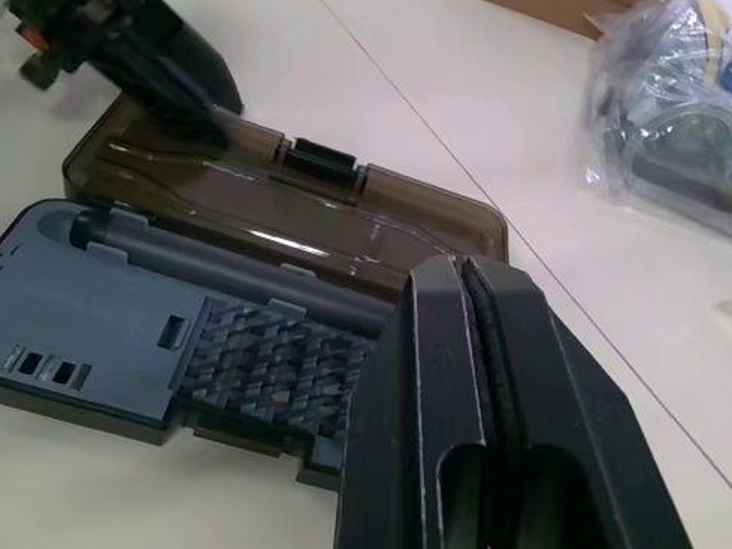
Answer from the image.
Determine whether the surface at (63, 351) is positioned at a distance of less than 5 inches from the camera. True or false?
False
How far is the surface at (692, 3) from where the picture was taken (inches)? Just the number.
17.3
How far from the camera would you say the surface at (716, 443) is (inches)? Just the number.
11.2
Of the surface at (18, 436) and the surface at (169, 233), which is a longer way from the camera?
surface at (169, 233)
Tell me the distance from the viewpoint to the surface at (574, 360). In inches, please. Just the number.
2.7
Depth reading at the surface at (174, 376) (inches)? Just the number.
8.0
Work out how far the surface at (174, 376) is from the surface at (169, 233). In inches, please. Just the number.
2.4
